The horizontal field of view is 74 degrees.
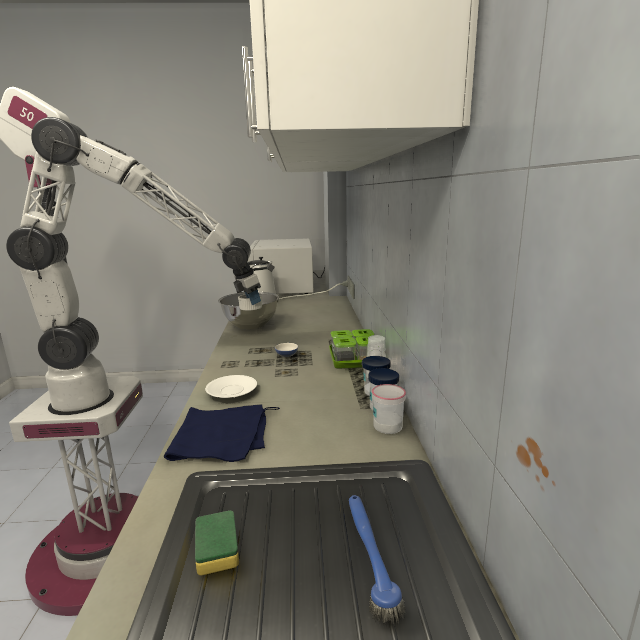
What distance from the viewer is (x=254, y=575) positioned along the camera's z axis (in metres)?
0.653

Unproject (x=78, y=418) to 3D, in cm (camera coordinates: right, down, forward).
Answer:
(-81.8, 33.4, 143.1)

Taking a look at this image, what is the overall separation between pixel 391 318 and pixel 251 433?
518 millimetres

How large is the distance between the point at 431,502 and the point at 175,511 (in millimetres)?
475

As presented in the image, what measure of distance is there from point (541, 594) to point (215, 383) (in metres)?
0.976

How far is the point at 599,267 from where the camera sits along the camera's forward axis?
1.239ft

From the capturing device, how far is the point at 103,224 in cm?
297.1

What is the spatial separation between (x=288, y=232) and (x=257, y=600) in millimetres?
2663

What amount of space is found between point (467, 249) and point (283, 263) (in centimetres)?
174.1

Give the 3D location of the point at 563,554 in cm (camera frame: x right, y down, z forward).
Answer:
(25.8, 24.8, 44.7)

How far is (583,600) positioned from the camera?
41.7cm

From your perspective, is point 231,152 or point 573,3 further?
point 231,152

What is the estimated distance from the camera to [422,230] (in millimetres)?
902

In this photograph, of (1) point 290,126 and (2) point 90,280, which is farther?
(2) point 90,280

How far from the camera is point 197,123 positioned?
9.250ft

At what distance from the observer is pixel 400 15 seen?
23.24 inches

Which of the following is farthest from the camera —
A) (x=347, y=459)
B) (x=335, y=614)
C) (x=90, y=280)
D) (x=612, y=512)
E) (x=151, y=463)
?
(x=90, y=280)

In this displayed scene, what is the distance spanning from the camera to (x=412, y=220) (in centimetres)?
97.7

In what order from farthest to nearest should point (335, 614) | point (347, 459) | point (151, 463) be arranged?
point (151, 463), point (347, 459), point (335, 614)

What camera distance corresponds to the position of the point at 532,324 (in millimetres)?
490

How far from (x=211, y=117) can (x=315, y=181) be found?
31.56 inches

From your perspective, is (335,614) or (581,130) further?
(335,614)

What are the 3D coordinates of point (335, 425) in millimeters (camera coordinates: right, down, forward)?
(39, 264, 1059)
